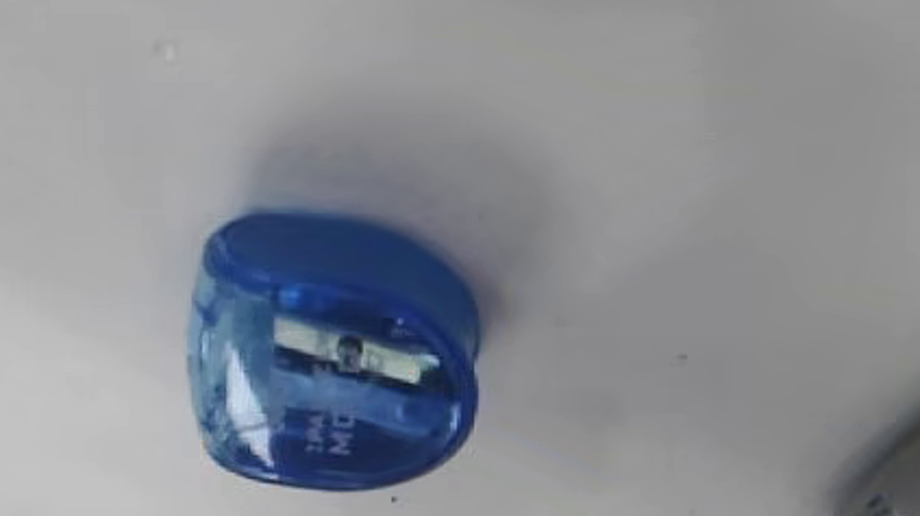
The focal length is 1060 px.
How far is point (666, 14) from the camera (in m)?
0.126
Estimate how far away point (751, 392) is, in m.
0.155
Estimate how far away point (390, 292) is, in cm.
13.5
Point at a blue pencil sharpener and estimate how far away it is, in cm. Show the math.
Position in the image: (331, 327)
Edge pixels: (191, 343), (473, 359)
Span in the image = sqrt((473 - 191)^2 + (359 - 343)^2) = 282 px
Physical span: about 3.9 cm
Distance = focal length * physical span / span in the image = 1060 * 3.9 / 282 = 14.7 cm
